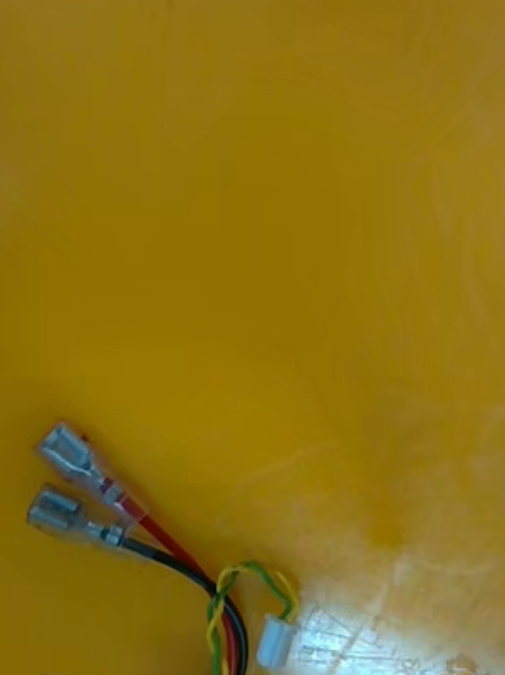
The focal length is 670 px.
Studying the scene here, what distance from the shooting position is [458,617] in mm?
120

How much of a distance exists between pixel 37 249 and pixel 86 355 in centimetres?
1.8

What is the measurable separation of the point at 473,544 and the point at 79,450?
0.071 meters

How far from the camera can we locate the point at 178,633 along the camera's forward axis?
12.4cm

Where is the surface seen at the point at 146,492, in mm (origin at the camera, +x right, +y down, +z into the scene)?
(-19, 28, 116)

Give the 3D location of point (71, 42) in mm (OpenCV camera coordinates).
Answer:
(-26, -42, 96)

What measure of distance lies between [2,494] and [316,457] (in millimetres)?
57

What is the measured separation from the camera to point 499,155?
0.097 metres

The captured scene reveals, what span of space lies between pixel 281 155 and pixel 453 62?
0.088 feet

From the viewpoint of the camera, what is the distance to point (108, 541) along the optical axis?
11.6cm

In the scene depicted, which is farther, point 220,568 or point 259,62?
point 220,568

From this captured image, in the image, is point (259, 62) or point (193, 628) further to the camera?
point (193, 628)

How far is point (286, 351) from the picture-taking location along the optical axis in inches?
4.23

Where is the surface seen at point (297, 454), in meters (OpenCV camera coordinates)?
(0.008, 0.020, 0.113)

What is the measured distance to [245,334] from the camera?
10.7 centimetres

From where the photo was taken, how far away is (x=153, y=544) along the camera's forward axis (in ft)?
0.388

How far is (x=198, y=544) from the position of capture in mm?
119

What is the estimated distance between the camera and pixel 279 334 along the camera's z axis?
0.350ft

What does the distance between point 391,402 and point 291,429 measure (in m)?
0.017

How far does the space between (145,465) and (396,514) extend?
0.147 feet
